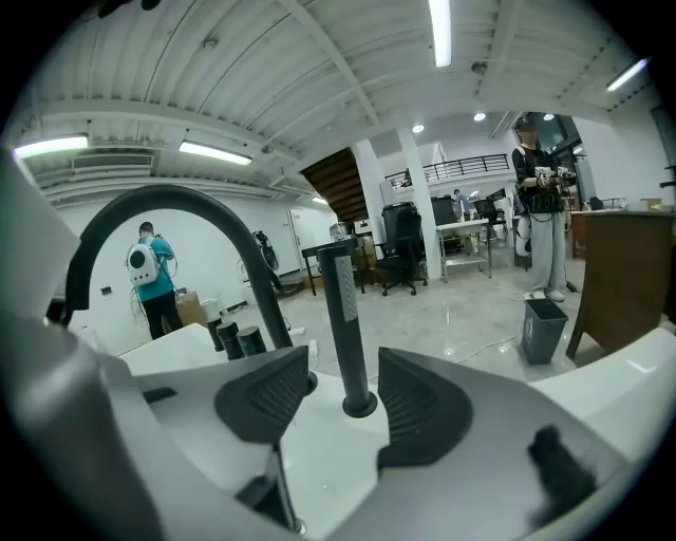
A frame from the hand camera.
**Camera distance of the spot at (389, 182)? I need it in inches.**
157in

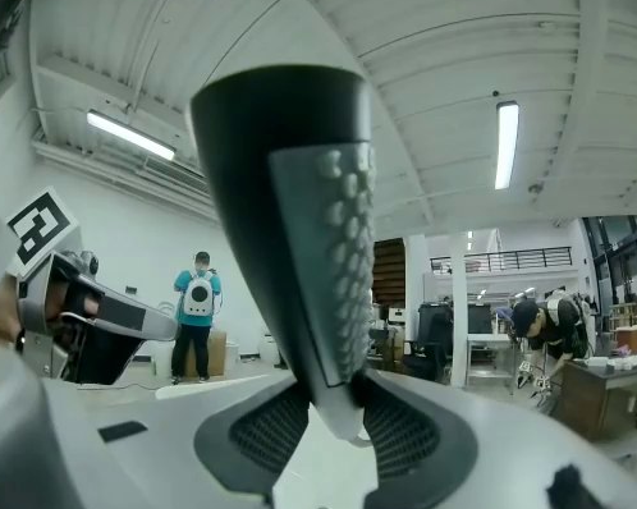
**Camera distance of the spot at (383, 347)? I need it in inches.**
121in

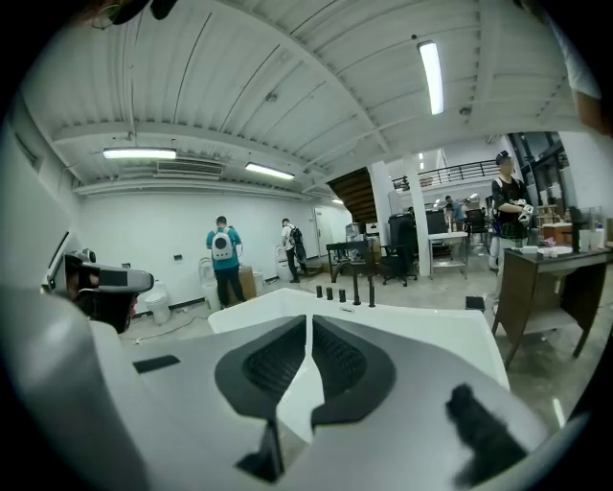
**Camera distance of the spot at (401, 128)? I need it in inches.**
82in

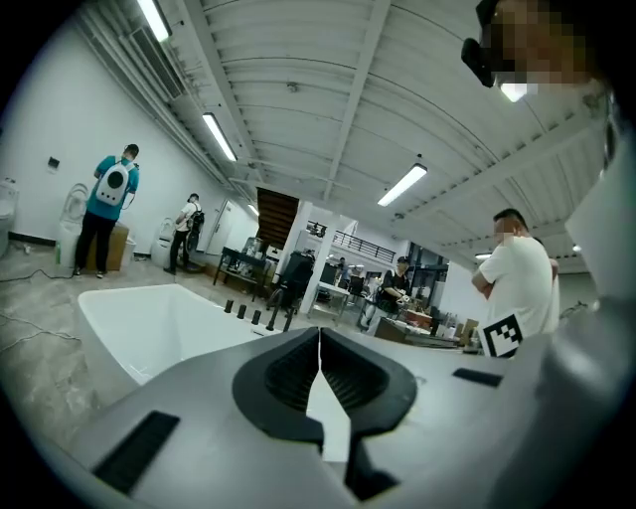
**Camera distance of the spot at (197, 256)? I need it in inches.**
151in

